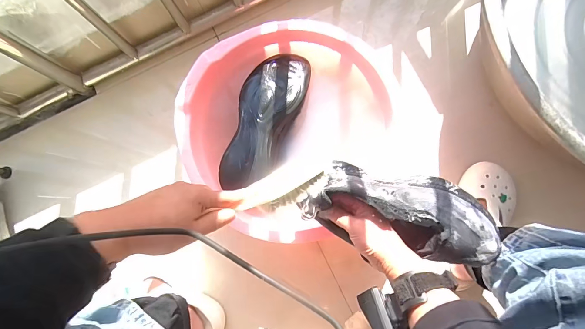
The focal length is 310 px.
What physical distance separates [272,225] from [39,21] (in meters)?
0.553

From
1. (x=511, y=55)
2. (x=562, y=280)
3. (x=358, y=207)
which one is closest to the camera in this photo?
(x=562, y=280)

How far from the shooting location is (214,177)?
53.4 centimetres

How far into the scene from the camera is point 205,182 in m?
0.515

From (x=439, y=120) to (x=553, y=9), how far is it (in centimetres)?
26.8

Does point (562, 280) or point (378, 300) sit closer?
point (562, 280)

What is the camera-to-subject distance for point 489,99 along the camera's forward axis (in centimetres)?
62.4

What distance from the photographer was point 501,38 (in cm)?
45.2

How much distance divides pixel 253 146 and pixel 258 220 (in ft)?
0.396

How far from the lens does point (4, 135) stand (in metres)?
0.699

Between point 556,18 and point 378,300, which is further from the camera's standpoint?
point 556,18

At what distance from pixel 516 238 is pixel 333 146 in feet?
0.976

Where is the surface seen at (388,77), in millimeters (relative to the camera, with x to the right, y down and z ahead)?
(199, -179, 648)

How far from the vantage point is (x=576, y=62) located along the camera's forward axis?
0.552 m

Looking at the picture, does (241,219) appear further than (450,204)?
Yes

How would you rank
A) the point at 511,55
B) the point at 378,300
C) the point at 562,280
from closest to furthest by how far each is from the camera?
the point at 562,280, the point at 378,300, the point at 511,55

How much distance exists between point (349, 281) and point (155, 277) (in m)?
0.363

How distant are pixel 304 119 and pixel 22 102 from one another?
0.620 m

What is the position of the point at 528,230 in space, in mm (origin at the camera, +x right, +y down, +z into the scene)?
(323, 90, 429)

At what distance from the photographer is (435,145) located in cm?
62.0

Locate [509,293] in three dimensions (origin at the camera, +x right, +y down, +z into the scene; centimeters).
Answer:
(25.7, 15.2, 37.0)

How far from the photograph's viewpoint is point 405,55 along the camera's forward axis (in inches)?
25.98

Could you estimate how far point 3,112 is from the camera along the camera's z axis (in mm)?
662
